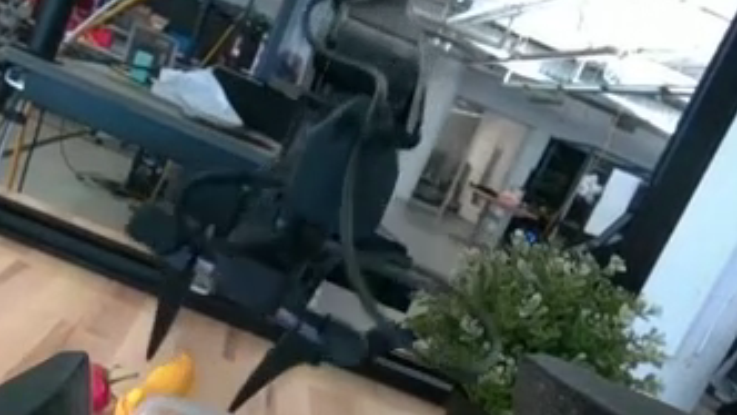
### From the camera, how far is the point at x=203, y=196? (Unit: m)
0.486

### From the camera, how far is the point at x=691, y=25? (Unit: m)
4.486

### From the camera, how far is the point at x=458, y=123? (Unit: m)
5.116

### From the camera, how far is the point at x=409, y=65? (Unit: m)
0.459

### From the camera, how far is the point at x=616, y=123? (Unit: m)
4.985

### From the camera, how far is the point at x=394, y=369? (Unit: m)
0.759

